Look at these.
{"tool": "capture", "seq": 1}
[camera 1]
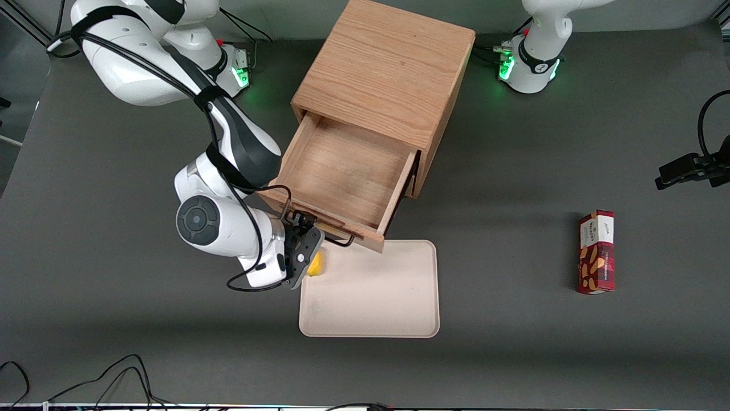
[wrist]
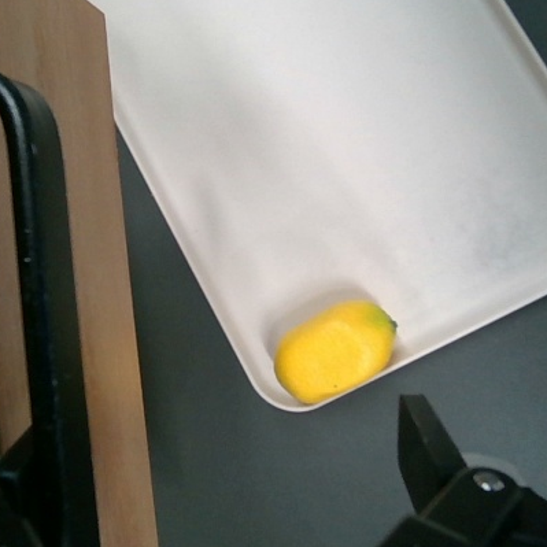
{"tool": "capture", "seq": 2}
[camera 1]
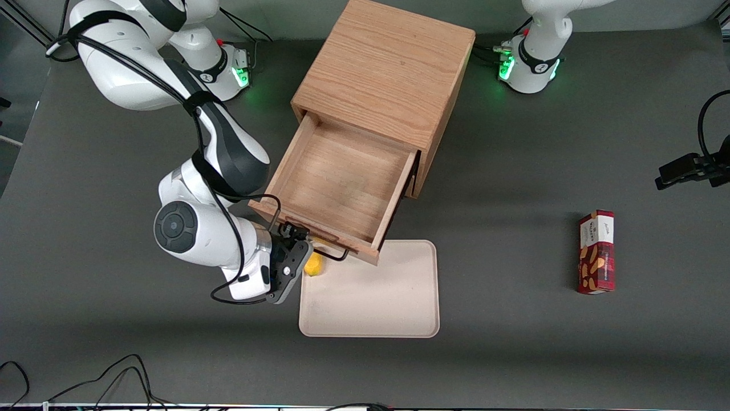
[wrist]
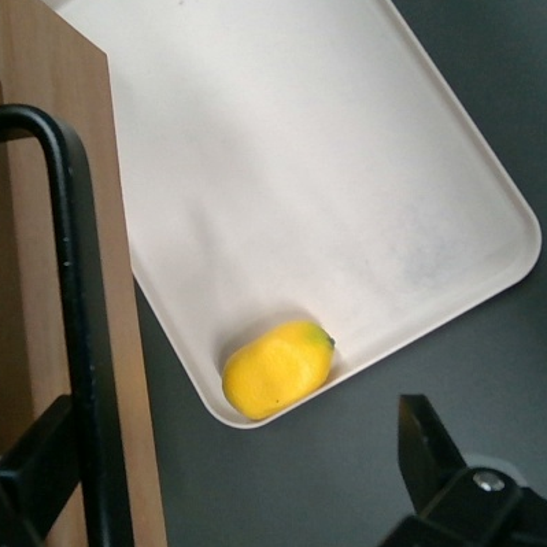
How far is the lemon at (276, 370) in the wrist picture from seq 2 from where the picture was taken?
346 mm
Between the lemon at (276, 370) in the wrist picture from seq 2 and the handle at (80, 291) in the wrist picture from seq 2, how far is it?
230 mm
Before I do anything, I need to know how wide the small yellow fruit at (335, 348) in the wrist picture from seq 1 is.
49 mm
